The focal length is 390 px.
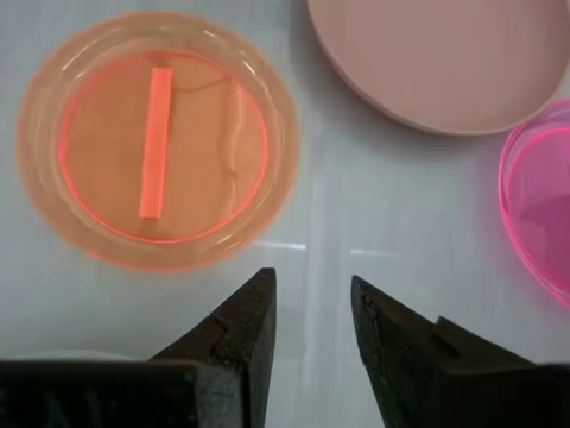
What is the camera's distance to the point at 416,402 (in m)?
0.07

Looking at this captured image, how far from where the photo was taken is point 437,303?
24.2 centimetres

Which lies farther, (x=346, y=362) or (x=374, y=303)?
(x=346, y=362)

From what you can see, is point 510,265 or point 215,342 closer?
point 215,342

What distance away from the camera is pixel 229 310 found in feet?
0.26

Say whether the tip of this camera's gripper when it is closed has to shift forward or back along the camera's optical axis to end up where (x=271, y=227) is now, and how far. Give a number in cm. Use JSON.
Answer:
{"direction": "forward", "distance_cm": 12.5}

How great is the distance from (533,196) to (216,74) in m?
0.23

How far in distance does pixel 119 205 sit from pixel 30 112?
0.07m

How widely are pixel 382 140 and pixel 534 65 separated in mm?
131

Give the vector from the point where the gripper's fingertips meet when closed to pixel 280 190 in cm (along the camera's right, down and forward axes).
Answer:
(-1.0, -3.3, 12.4)

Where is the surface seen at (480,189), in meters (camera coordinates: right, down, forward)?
(0.132, -0.016, 0.265)

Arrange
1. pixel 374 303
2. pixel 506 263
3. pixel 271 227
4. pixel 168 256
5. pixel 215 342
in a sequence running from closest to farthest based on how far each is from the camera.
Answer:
pixel 215 342, pixel 374 303, pixel 168 256, pixel 271 227, pixel 506 263

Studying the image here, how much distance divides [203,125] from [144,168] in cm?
4.4

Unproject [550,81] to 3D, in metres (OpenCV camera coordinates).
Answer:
(0.182, -0.091, 0.270)

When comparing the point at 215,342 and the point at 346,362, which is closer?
the point at 215,342

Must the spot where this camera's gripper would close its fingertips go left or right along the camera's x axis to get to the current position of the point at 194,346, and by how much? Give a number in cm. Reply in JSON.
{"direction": "left", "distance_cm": 2.2}

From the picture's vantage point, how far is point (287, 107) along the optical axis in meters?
0.24

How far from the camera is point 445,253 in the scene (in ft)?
0.82

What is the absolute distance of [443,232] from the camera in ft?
0.83

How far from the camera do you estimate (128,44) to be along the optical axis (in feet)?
0.76

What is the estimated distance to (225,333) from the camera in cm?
6.8

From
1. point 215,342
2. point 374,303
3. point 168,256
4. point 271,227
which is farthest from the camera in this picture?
point 271,227

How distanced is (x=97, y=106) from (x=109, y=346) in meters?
0.14

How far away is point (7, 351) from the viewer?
0.19 meters

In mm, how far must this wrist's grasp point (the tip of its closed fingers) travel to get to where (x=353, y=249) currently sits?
135

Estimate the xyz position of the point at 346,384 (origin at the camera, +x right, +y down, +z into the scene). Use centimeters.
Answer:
(3.5, 9.8, 22.1)

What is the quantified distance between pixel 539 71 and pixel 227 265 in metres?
0.26
